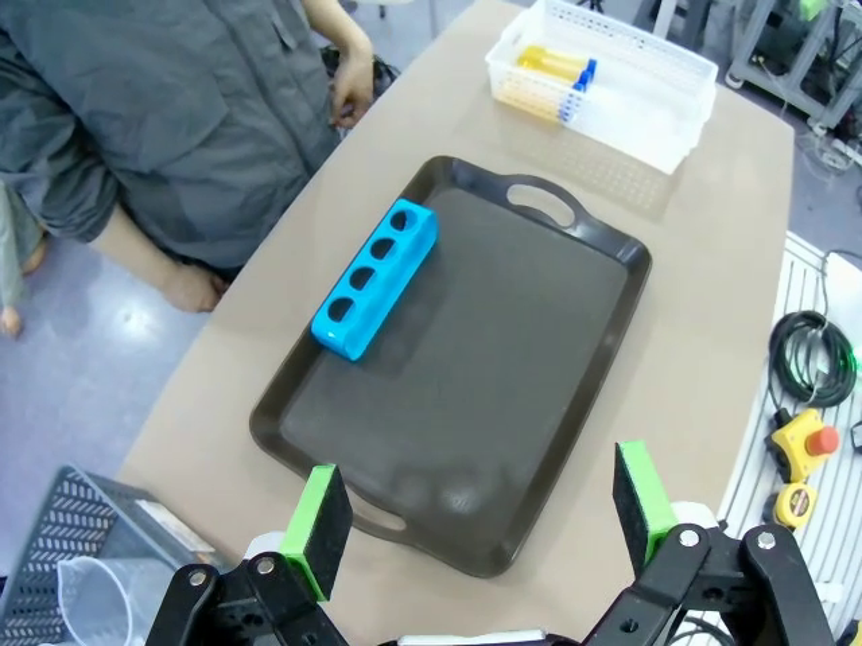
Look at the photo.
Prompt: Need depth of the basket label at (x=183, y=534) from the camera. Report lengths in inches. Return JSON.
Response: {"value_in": 16.0}

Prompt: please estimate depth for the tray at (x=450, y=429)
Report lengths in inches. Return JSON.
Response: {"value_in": 18.6}

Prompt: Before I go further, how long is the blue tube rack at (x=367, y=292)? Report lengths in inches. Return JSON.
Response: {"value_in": 6.8}

